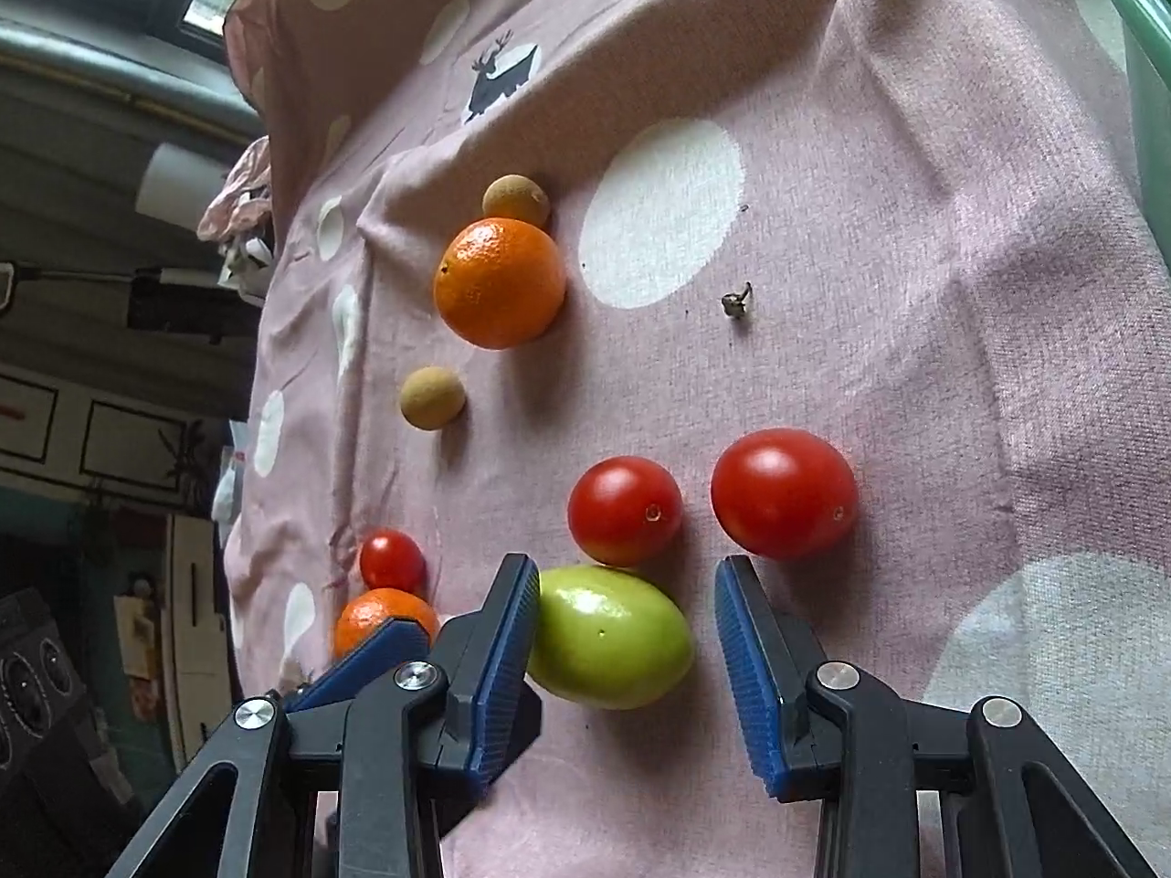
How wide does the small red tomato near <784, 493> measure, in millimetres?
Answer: My estimate is 30 mm.
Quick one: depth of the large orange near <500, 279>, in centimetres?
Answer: Around 16.7 cm.
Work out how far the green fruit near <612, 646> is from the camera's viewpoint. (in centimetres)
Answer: It's 11.4 cm away.
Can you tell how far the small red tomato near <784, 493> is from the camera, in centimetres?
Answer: Roughly 10.2 cm.
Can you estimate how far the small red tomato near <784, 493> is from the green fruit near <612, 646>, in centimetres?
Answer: Just about 4.9 cm.
